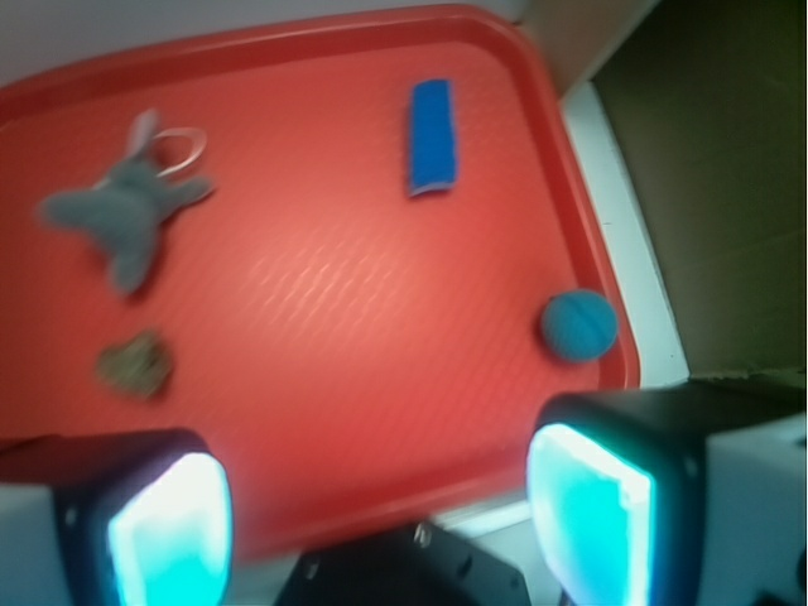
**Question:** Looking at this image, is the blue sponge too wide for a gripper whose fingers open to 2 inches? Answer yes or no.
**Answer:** No

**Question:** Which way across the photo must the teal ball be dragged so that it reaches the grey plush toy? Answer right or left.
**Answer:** Left

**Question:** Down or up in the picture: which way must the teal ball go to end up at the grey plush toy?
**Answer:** Up

